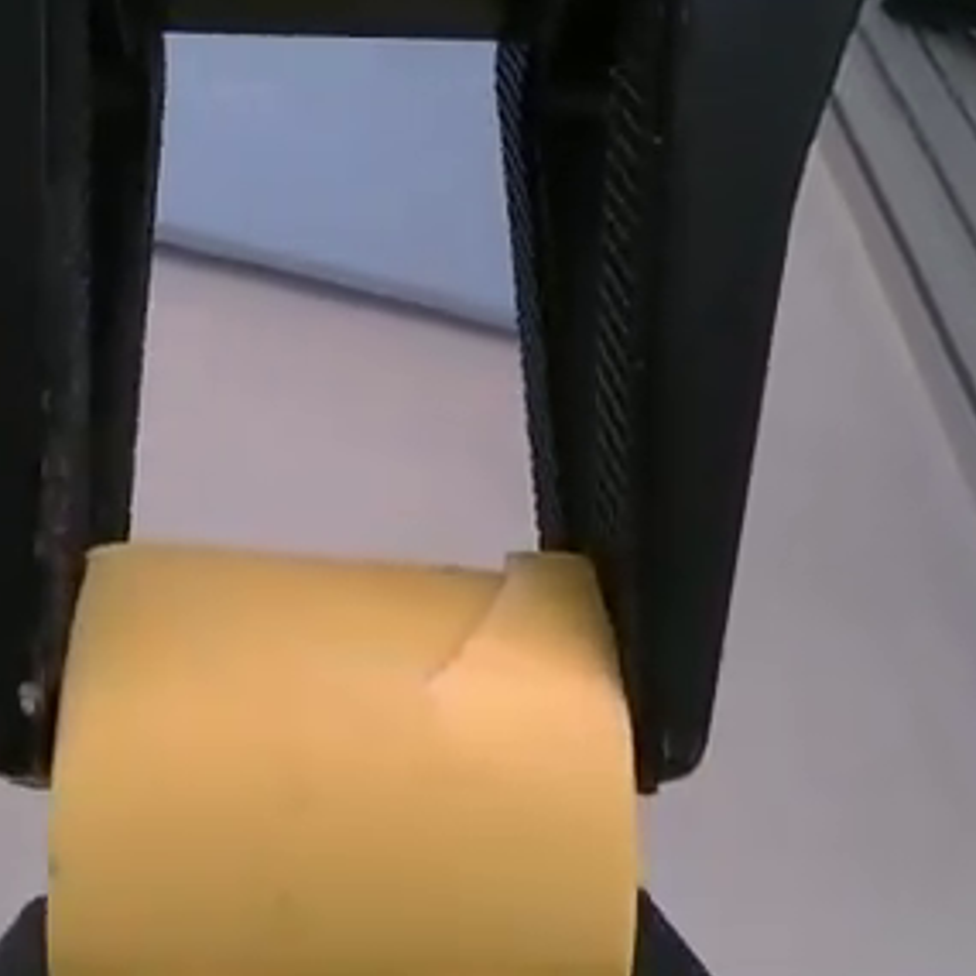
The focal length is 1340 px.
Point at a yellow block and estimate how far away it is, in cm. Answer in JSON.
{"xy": [340, 768], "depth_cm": 7.3}
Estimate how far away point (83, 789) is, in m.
0.072
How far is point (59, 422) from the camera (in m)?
0.072
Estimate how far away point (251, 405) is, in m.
0.446
